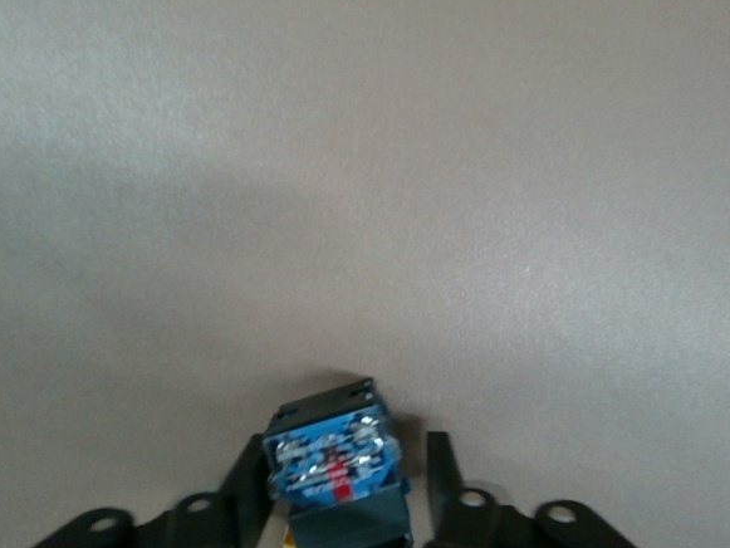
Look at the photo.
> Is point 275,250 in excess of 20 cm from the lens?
no
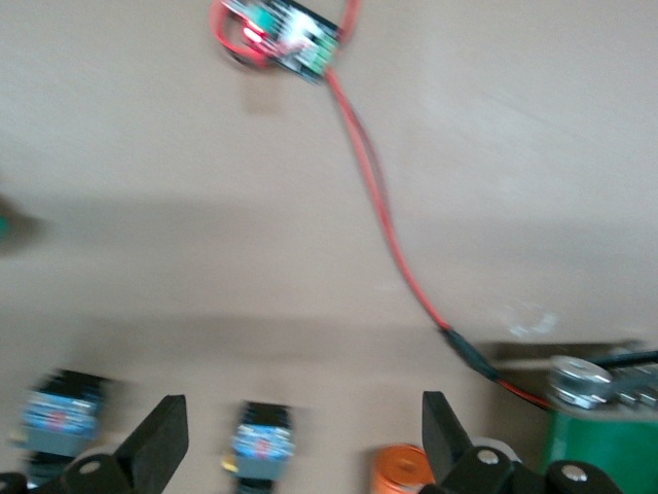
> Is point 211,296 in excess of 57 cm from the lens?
no
